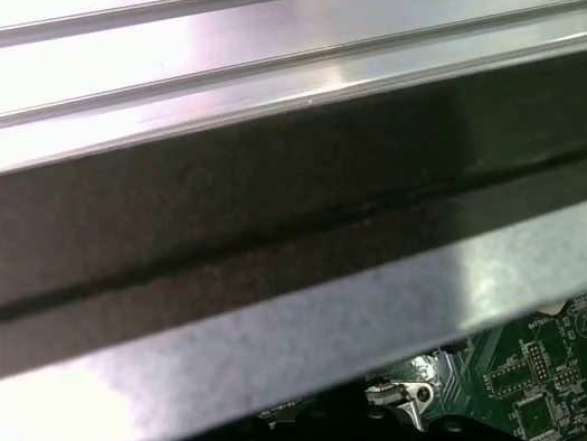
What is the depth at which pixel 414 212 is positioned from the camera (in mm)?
32

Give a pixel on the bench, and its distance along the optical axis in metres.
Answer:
(234, 37), 0.207 metres

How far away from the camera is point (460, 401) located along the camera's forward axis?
184 mm

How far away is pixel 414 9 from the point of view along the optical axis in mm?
223

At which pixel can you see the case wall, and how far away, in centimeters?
[292, 226], 2.9 centimeters

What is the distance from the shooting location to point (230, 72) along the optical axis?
8.02 inches

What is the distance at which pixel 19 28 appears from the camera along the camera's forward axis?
19.4cm

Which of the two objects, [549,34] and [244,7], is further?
[549,34]

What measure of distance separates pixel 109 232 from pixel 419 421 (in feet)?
0.588

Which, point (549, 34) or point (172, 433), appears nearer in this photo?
point (172, 433)

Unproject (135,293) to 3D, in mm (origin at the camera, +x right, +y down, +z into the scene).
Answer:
(-10, 5, 28)

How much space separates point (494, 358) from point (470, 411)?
25 mm

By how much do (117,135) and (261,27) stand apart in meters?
0.084

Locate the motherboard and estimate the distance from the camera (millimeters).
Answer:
[538,394], 189 millimeters

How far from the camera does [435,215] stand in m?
0.032

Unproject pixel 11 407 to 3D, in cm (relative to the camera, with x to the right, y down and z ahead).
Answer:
(-1.6, 1.1, 2.6)

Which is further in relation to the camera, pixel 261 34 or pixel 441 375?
pixel 261 34

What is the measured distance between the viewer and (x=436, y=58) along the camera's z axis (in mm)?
220

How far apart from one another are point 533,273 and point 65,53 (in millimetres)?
214

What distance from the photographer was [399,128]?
3.1cm
